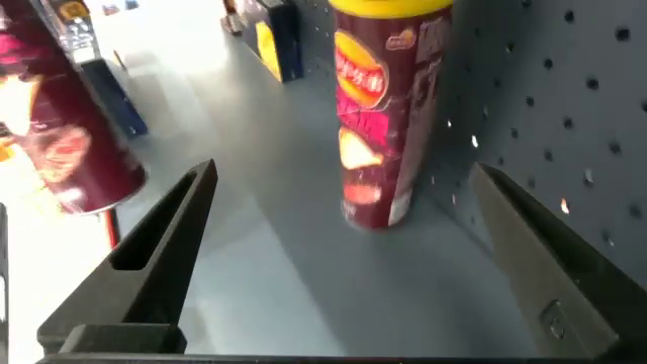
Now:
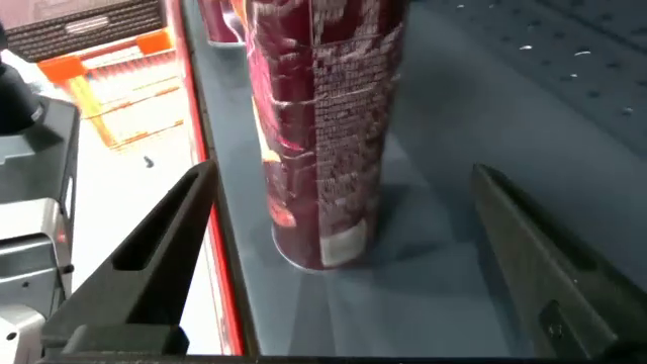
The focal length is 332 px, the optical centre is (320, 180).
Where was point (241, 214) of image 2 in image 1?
hidden
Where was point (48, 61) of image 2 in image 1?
out of view
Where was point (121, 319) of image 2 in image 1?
on the gripper
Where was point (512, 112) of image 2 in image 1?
hidden
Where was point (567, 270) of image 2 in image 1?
on the gripper
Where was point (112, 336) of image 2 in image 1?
on the gripper
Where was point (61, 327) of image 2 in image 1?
on the gripper
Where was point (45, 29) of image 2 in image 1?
out of view
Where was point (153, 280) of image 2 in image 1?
on the gripper
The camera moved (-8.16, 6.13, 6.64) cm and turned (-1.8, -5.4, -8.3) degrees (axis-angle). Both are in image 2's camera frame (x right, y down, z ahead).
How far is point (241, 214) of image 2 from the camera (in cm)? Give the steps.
Match in image 1: hidden, so can't triangulate
Depth ≈ 24.5 cm
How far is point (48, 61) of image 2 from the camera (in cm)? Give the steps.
Match in image 1: out of view, so can't triangulate
Depth ≈ 66.2 cm
